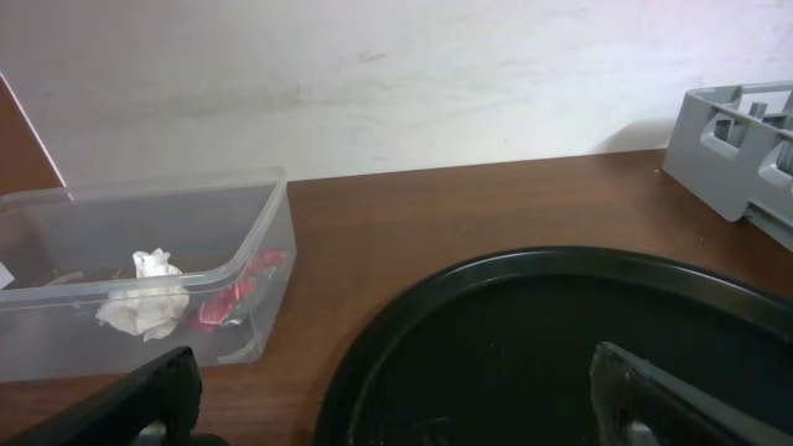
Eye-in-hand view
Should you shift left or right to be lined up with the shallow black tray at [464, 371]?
right
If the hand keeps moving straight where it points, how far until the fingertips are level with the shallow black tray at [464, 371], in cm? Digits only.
15
